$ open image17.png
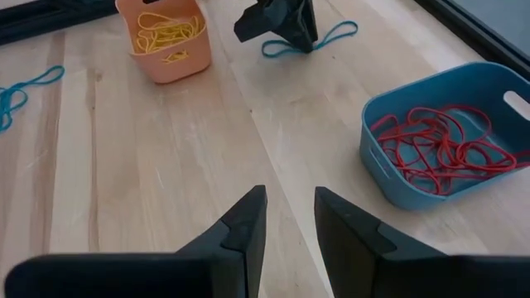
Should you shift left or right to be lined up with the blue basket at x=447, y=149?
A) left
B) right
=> B
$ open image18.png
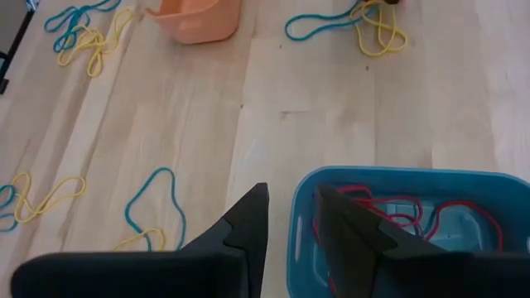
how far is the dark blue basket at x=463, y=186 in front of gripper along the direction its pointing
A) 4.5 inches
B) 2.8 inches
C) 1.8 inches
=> B
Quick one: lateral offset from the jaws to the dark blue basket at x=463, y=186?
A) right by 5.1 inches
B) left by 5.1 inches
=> A
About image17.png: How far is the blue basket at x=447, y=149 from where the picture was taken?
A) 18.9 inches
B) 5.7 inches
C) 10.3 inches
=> C
